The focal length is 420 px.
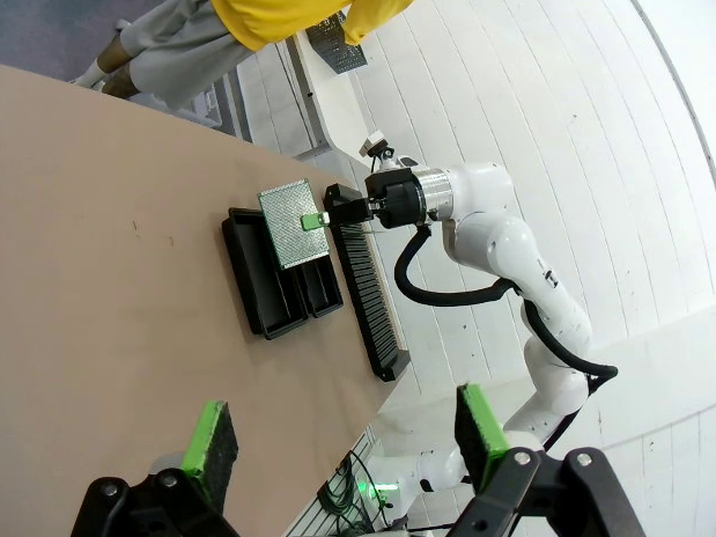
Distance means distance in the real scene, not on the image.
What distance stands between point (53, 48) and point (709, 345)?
3.268m

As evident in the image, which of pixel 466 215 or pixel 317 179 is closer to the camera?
pixel 466 215

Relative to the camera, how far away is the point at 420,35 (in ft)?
6.766

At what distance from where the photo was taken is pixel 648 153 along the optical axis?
170.1 centimetres

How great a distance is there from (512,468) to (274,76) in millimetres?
2727

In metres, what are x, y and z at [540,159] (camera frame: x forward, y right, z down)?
(1.901, 0.909, -0.545)

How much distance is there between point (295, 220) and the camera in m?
0.599

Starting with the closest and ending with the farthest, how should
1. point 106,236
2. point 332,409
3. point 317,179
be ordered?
point 106,236
point 332,409
point 317,179

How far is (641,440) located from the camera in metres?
1.668

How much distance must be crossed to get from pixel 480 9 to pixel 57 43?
6.881 feet

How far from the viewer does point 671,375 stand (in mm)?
1625

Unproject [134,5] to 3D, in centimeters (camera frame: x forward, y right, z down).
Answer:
(171.7, -120.3, -142.7)

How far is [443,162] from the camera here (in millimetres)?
2058

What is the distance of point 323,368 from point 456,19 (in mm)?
2091

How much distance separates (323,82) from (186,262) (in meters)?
1.055

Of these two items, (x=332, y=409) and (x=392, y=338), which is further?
(x=392, y=338)

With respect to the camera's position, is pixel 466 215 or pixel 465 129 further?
pixel 465 129

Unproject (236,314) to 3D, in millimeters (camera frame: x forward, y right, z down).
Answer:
(548, -164, 62)

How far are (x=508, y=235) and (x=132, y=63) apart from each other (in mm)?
1312

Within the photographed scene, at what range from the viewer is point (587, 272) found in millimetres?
1844

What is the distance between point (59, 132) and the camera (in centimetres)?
33.4

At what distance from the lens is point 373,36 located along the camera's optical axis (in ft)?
7.074

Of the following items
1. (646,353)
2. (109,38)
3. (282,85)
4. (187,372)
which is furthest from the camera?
(282,85)
